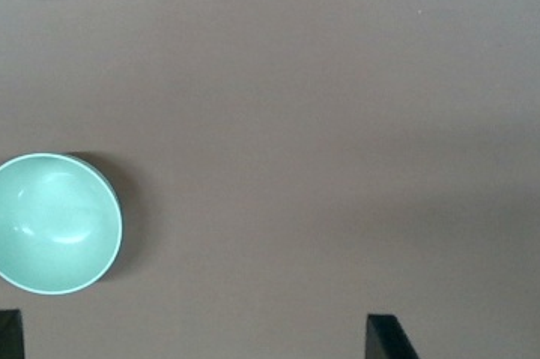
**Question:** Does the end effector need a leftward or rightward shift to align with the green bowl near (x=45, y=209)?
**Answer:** left

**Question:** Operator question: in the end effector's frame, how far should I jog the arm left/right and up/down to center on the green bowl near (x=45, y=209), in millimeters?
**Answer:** 174mm to the left, 80mm down

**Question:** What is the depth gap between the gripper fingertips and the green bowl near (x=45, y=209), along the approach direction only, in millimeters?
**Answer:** 401mm

